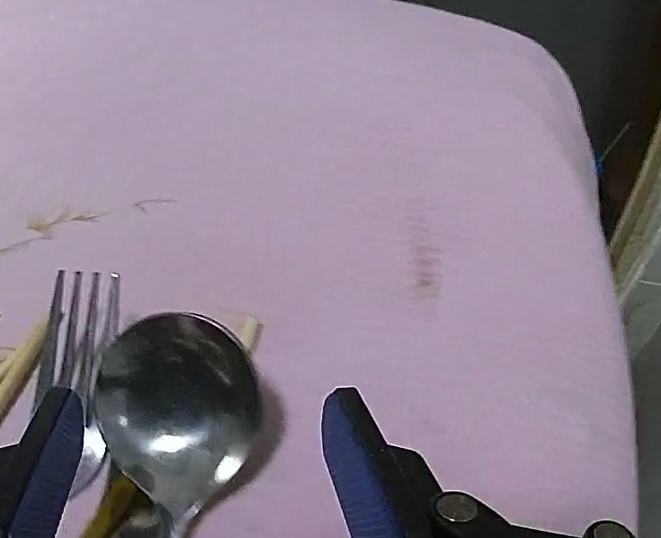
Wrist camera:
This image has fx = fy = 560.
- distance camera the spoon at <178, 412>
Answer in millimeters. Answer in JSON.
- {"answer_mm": 118}
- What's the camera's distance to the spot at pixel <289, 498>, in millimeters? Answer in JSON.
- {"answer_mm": 128}
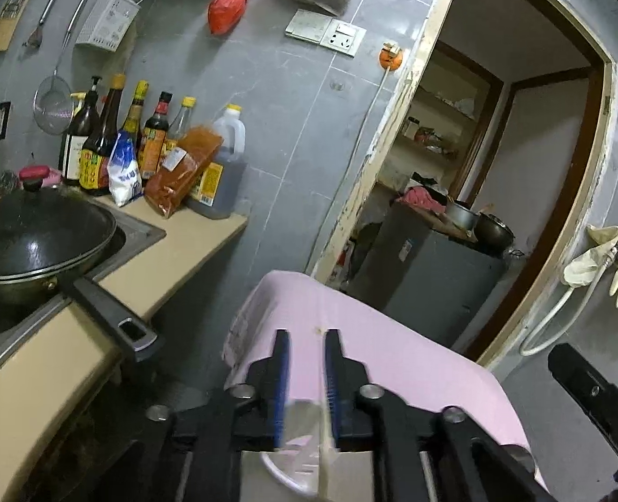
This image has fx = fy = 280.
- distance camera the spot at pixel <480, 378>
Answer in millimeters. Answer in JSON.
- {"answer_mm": 403}
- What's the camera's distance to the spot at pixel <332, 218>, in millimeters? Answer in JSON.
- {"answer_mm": 665}
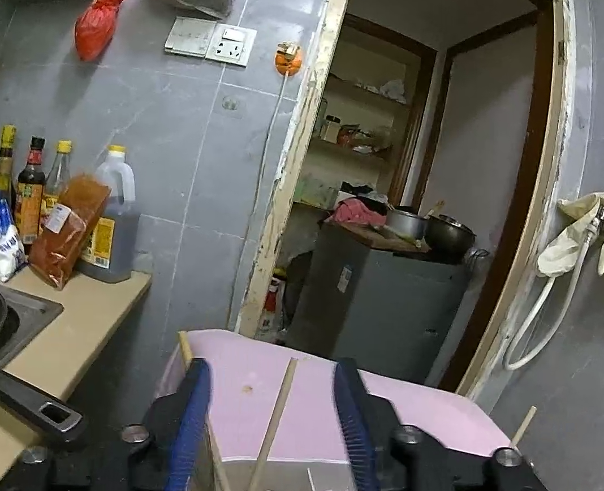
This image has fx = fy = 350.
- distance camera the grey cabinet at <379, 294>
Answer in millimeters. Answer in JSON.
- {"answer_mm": 1173}
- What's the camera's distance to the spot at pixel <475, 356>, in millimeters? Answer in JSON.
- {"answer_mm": 933}
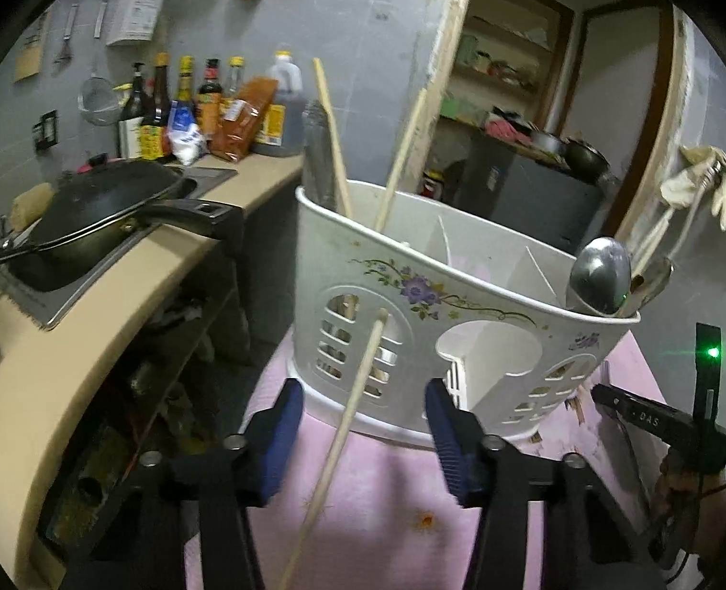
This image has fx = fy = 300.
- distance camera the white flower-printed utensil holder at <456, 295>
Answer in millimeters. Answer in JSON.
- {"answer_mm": 98}
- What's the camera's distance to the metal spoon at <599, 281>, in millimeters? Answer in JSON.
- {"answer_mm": 96}
